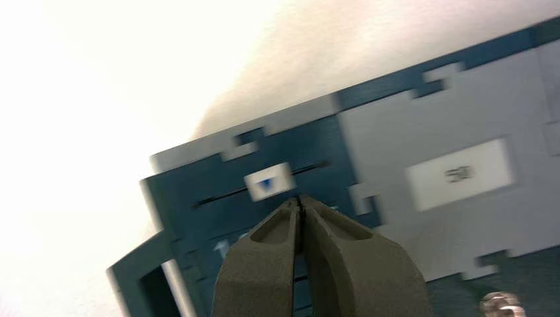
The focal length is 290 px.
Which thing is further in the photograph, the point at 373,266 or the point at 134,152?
the point at 134,152

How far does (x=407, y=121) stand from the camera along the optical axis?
11.9 cm

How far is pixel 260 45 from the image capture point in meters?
0.125

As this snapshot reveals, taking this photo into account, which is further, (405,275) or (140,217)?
(140,217)

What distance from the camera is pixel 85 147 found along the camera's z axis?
13.2 centimetres

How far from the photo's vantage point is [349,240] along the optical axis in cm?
8.8

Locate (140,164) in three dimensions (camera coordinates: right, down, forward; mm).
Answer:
(-65, 2, 133)

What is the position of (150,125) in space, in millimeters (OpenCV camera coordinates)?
(-59, -16, 131)

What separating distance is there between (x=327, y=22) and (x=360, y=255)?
0.097 meters

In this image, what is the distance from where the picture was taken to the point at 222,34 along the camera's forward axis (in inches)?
4.89

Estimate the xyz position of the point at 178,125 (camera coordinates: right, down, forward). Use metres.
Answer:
(-0.046, -0.016, 0.130)

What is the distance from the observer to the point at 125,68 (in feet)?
0.417

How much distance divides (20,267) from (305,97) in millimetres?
163

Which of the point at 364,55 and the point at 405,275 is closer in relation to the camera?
the point at 405,275

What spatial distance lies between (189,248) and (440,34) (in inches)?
5.74

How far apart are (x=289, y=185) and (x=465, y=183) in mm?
75

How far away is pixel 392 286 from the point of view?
70 millimetres

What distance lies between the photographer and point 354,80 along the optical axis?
127 millimetres

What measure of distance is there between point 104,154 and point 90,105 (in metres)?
0.023

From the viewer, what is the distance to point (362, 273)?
0.071 m

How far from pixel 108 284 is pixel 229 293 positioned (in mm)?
108
